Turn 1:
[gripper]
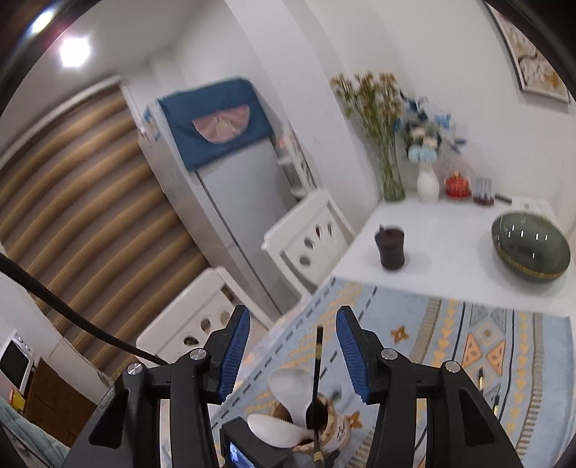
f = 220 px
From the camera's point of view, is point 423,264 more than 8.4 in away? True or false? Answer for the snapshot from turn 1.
True.
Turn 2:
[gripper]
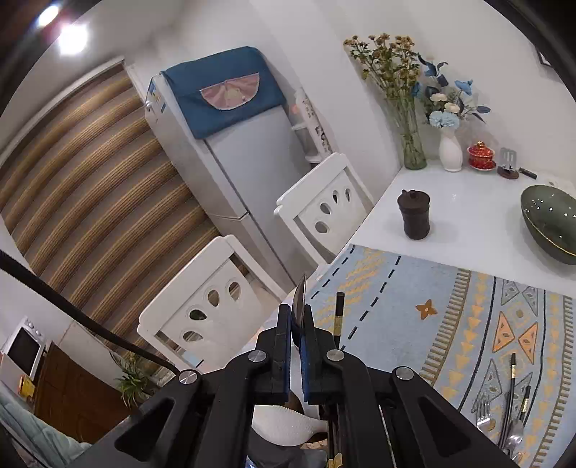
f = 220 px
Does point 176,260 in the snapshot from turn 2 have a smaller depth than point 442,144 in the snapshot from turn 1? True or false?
False.
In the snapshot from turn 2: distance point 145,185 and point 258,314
46.8 in.
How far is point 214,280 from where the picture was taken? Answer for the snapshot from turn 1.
23.5 in.
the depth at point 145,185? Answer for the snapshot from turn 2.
46.2 in.
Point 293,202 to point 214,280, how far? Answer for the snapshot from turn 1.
32.2 in.
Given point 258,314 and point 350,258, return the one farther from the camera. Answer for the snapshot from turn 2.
Point 258,314.
